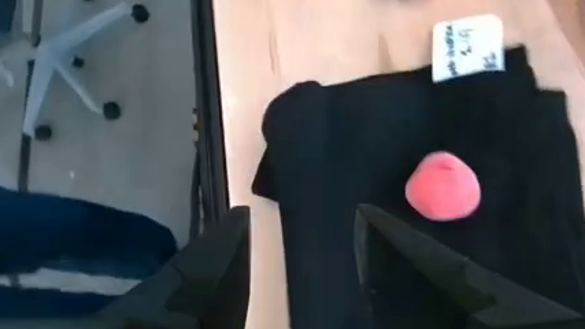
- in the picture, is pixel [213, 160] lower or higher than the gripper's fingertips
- Higher
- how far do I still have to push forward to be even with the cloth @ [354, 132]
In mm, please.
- Roughly 136mm
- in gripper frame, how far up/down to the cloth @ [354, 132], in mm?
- Down 22mm
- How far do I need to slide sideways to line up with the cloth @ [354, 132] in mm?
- Right 37mm
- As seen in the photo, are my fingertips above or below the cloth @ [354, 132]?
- Below
